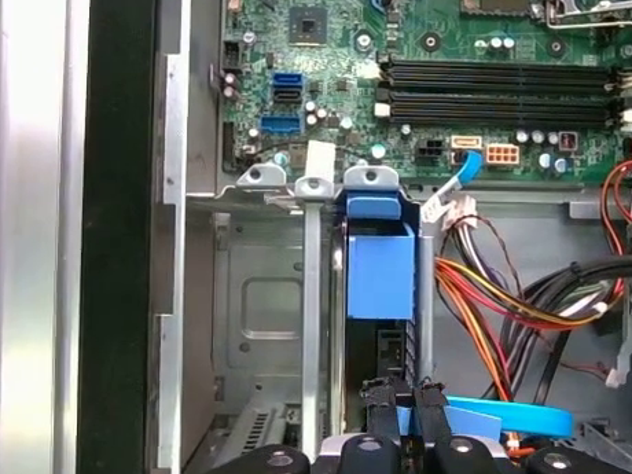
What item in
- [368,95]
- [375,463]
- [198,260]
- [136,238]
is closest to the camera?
[375,463]

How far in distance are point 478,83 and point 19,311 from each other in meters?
0.299

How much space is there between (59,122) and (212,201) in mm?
195

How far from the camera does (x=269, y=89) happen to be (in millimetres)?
311

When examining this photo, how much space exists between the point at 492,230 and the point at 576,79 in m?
0.100

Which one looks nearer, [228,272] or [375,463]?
[375,463]

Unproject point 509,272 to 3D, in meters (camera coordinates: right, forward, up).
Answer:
(0.116, 0.318, -0.021)

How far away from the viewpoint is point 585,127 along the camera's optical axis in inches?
11.82

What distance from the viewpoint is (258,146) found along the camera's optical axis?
0.310 metres

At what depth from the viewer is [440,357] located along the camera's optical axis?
1.060 feet

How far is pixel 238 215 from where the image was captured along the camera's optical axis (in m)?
0.326

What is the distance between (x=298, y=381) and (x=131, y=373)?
7.08 inches

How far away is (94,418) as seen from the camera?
0.158 meters

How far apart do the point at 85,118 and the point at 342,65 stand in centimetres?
18.5

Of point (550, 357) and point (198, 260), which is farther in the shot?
point (550, 357)

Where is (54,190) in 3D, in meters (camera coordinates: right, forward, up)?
(-0.155, 0.335, 0.028)

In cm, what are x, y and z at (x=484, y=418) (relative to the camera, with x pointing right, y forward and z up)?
(5.2, 16.5, -5.6)

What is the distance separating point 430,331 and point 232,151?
0.572 feet

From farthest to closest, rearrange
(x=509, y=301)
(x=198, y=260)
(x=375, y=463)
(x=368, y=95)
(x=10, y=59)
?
(x=10, y=59) → (x=368, y=95) → (x=198, y=260) → (x=509, y=301) → (x=375, y=463)

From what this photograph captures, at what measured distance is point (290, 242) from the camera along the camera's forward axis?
0.326 metres

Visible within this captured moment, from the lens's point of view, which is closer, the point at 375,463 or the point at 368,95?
the point at 375,463

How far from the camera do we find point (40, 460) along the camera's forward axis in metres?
0.336

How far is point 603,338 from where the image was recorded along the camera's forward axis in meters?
0.321
